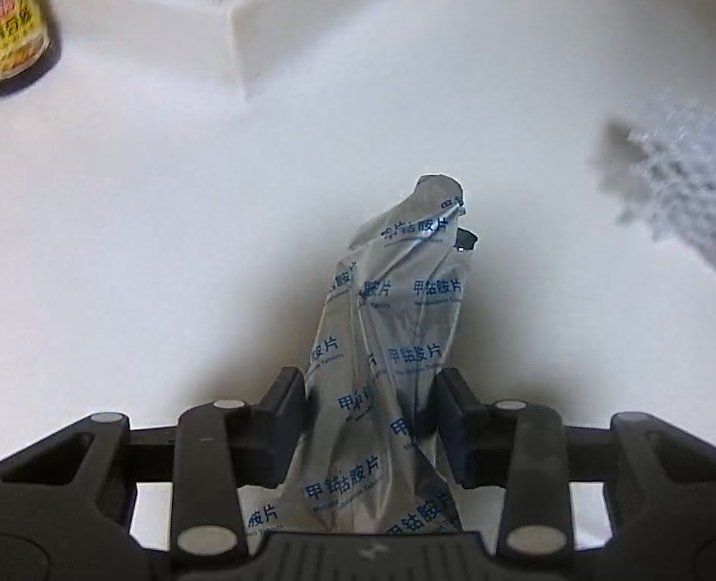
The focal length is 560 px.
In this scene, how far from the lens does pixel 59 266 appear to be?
22.1 centimetres

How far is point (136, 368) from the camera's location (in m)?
0.19

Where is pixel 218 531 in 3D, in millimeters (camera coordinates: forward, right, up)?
(66, -18, -31)

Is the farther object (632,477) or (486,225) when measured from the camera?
(486,225)

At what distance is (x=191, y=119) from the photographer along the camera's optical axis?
0.27m

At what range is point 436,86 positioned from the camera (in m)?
0.28

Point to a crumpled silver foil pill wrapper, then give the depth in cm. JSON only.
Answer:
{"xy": [387, 325], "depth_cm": 14.9}

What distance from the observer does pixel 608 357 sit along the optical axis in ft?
0.60

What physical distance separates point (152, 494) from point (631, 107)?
0.937ft

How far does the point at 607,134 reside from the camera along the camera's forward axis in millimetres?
252

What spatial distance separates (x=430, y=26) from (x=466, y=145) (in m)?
0.12

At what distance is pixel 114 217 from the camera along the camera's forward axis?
23.5 centimetres

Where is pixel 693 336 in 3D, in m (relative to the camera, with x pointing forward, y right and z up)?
(0.185, 0.126, -0.020)

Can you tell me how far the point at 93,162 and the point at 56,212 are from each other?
3.5cm

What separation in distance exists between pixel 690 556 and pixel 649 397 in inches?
5.21

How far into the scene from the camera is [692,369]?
0.18 m
